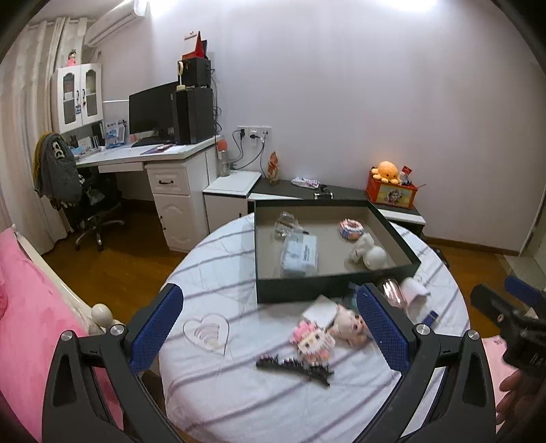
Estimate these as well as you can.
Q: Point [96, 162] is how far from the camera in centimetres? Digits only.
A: 111.7
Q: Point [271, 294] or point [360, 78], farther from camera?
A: point [360, 78]
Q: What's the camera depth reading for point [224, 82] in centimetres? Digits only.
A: 120.2
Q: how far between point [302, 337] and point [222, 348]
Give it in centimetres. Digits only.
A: 10.1
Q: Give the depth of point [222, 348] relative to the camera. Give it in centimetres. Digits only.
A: 22.4
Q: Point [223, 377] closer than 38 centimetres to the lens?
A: Yes.
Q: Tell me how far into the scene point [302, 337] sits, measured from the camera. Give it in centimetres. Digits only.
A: 22.4
